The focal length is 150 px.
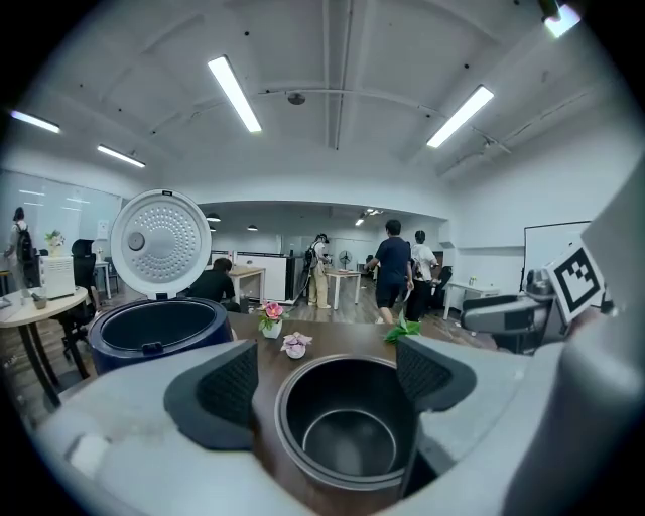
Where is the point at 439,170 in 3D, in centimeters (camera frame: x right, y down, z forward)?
(248.5, -206.2, 262.6)

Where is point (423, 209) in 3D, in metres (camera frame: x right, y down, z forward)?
(2.027, -1.153, 2.817)

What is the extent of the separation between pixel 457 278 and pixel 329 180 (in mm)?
3444

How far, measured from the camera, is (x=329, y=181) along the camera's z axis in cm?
280.5

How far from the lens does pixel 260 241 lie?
5028 mm

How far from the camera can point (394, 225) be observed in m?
1.837

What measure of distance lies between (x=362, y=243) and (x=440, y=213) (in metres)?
2.757

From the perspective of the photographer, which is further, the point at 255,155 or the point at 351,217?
the point at 351,217

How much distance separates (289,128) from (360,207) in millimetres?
2131

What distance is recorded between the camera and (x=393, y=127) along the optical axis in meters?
2.016

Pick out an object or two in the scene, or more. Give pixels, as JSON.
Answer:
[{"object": "pot", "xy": [348, 424]}]

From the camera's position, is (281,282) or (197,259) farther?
(281,282)

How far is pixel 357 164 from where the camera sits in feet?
9.098

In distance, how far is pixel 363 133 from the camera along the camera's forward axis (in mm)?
2321

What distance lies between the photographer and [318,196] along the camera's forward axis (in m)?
2.821

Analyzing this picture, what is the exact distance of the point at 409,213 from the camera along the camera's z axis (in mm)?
2888

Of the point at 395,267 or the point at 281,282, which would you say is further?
the point at 281,282

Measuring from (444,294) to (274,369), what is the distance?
12.324ft
